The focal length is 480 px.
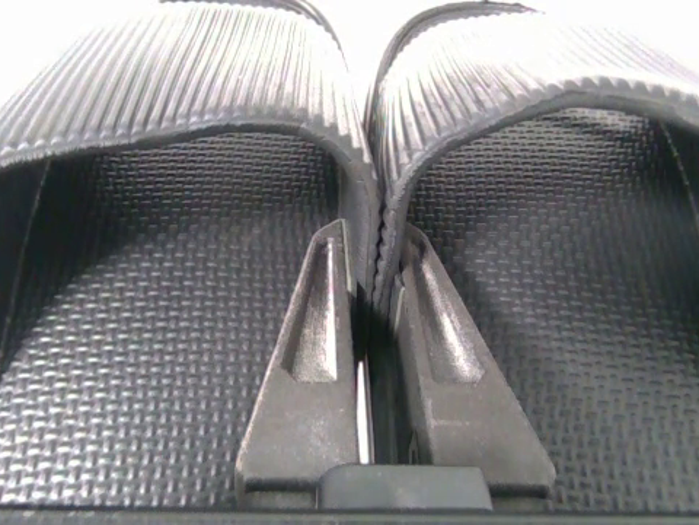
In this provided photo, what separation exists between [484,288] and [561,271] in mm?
31

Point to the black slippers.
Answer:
(147, 336)

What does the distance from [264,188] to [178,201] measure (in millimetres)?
34

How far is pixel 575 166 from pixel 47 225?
200 millimetres

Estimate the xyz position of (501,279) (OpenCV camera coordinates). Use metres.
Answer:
(0.056, 0.006, 0.180)

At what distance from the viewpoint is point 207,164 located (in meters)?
0.19

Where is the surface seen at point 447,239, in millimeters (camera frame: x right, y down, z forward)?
(37, -9, 185)

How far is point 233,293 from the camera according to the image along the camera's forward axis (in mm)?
169

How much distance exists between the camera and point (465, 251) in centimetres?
18.4

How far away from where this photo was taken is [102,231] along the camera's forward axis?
0.18 meters

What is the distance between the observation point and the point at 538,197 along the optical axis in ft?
0.61

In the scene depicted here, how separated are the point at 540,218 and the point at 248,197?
0.372ft

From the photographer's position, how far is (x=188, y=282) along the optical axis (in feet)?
0.56

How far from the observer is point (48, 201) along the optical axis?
0.18m

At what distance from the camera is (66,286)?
0.17 meters
